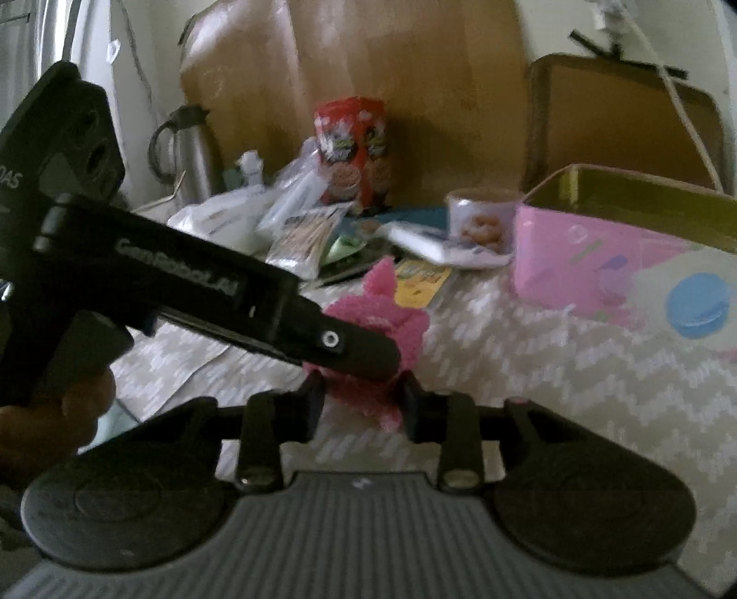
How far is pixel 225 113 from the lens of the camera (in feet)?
2.136

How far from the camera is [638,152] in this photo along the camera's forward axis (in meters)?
0.342

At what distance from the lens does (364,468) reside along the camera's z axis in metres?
0.132

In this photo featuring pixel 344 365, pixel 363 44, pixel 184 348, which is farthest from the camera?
pixel 363 44

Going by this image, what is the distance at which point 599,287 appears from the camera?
0.599 ft

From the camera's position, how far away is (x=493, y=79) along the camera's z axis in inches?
16.57

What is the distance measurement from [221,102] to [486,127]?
1.842 feet

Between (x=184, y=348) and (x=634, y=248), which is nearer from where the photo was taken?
(x=634, y=248)

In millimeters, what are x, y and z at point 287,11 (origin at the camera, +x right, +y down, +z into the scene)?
(-138, -549, 484)

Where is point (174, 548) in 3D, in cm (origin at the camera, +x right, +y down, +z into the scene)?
(-2.7, 3.7, 3.5)

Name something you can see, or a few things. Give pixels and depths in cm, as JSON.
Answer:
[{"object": "yellow card", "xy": [422, 281], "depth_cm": 25.0}, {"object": "cookie tub", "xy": [482, 217], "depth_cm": 29.5}, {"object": "red snack canister", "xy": [353, 148], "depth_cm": 46.5}, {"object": "metal kettle", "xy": [189, 152], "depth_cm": 59.0}]

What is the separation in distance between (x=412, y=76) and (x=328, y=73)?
15.9 centimetres

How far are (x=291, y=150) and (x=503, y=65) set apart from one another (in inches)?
16.90

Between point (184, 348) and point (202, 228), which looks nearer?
point (184, 348)

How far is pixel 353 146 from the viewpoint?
0.462m

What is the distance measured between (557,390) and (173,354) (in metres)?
0.251

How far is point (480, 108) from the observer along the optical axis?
1.492 ft

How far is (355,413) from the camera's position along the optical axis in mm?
162
